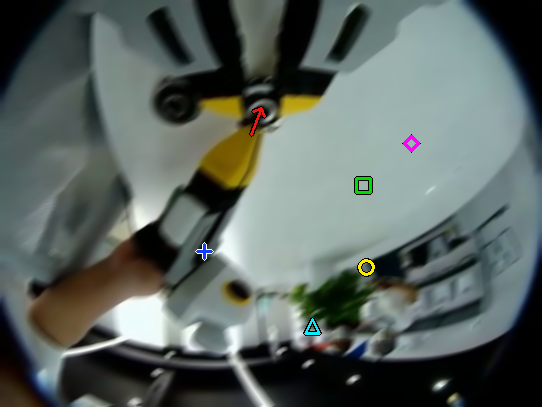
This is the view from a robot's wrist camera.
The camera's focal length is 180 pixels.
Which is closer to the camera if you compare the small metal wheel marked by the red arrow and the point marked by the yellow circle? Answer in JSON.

{"value": "small metal wheel marked by the red arrow"}

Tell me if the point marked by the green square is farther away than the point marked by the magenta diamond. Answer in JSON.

{"value": true}

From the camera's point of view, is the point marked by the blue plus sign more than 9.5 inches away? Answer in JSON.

{"value": false}

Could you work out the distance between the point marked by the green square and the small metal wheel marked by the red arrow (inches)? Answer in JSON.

{"value_in": 8.1}

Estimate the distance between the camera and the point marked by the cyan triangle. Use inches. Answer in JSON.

{"value_in": 125.3}

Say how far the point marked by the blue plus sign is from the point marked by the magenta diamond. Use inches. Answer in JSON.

{"value_in": 10.9}

